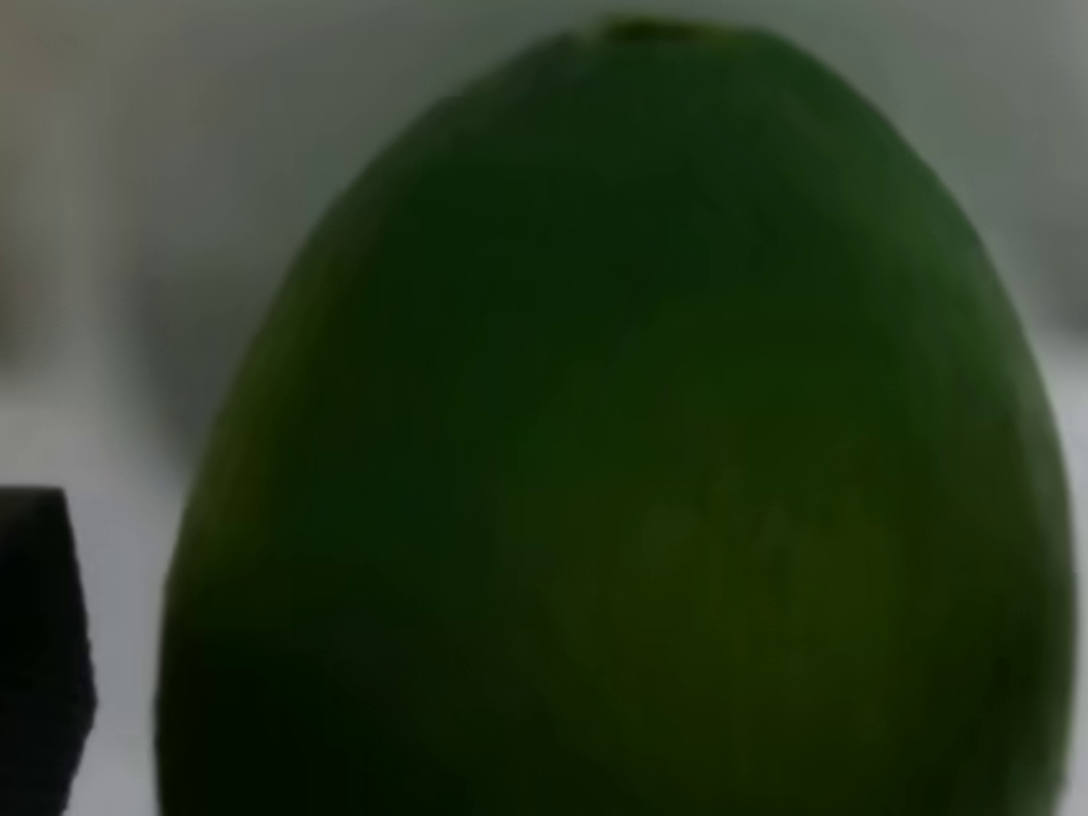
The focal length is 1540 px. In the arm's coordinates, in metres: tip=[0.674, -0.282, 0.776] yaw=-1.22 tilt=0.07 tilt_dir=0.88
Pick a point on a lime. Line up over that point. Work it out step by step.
Lime: pixel (617, 462)
Going straight down, the gripper lands at: (704, 593)
Gap right in the picture ≈ -0.006 m
Gap up in the picture ≈ 0.020 m
Picture right, in the arm's axes = (cos(yaw), sin(yaw)) = (cos(-1.22), sin(-1.22)) = (0.344, -0.939)
Picture up, in the arm's axes = (-sin(yaw), cos(yaw)) = (0.939, 0.344)
Move = gap right * picture right + gap up * picture up = -0.006 * (0.344, -0.939) + 0.020 * (0.939, 0.344) = (0.017, 0.013) m
Goal = tip + move = (0.674, -0.282) + (0.017, 0.013) = (0.691, -0.269) m
Distance to move = sqrt(0.017^2 + 0.013^2) = 0.021 m
Lined up before moving (within 0.02 m)? 0.021 >= 0.02, so no
